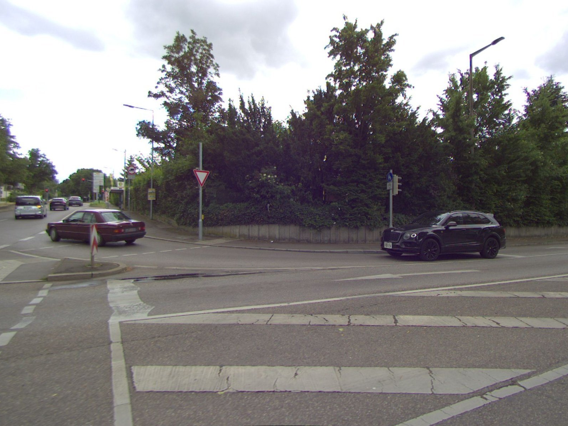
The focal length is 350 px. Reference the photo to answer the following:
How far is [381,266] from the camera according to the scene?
31.6ft

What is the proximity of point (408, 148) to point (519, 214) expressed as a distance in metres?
11.7

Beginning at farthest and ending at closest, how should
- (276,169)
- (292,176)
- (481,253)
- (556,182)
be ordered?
(556,182) > (292,176) > (276,169) > (481,253)

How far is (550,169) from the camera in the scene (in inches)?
903

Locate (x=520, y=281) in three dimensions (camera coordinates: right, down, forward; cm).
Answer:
(513, 143, 750)

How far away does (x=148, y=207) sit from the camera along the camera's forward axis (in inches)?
1068

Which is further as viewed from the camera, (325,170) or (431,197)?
(431,197)

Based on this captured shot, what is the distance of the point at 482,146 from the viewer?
21.8 m

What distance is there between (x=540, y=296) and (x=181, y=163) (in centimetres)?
1644

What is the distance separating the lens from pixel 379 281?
7.41 meters

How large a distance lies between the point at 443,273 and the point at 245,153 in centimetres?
1095

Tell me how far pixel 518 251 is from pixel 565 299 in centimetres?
937

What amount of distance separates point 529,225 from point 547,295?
22.8 meters

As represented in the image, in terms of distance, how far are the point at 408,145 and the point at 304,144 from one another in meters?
5.93

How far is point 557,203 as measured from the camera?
1032 inches

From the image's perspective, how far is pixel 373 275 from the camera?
809 cm

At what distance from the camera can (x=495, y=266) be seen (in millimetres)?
9959

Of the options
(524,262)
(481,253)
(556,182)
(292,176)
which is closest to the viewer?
(524,262)

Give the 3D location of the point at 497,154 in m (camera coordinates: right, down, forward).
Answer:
(13.29, -3.48, 21.66)

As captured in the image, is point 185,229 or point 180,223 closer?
point 185,229

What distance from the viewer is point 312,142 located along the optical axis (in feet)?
58.2

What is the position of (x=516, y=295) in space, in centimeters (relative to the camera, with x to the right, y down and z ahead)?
(416, 142, 619)

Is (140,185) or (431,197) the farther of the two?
(140,185)
